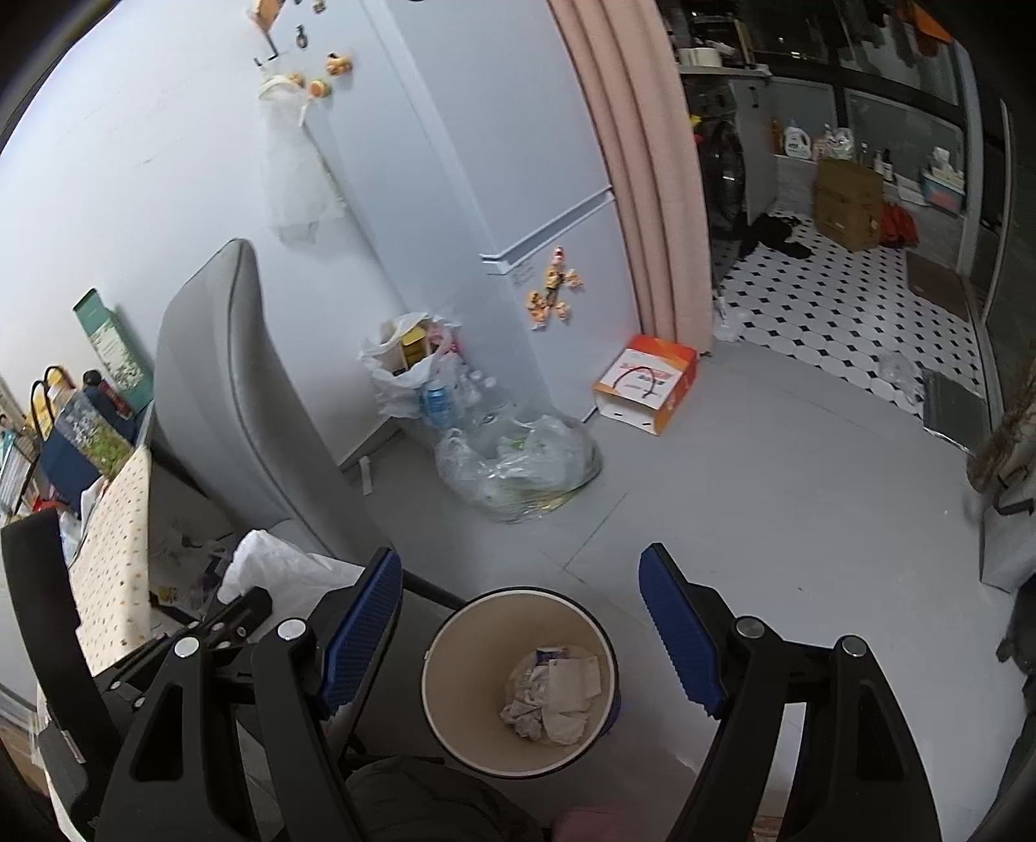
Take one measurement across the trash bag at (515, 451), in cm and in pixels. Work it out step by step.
True size ≈ 26.2 cm
Opposite edges: (507, 416), (532, 516)
Apparent size = √((532 - 507)² + (516 - 416)²) = 103 px
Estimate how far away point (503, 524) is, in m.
1.03
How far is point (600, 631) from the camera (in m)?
0.40
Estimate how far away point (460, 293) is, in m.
0.91
